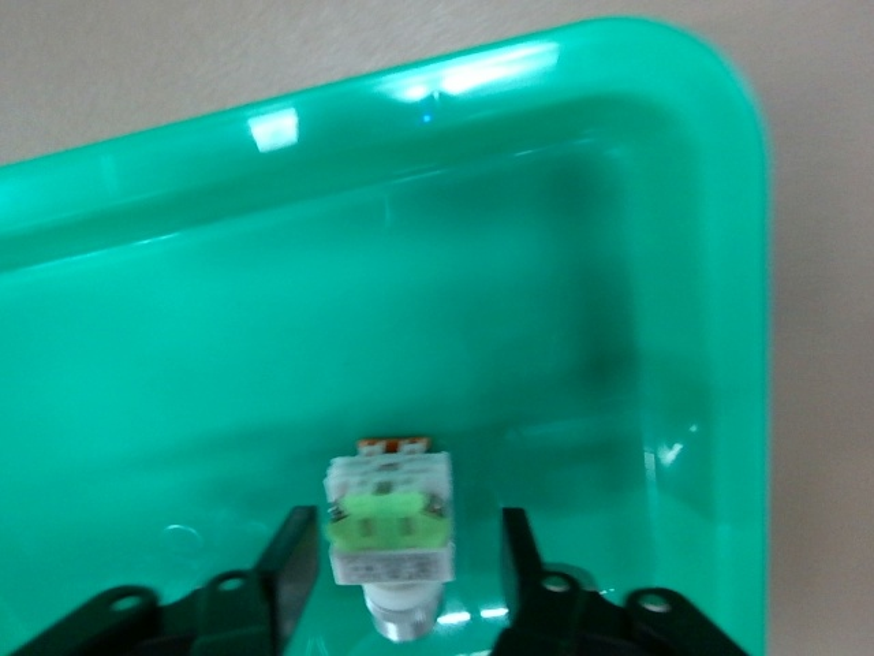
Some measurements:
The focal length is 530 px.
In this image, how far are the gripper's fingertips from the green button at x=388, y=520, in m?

Approximately 0.014 m.

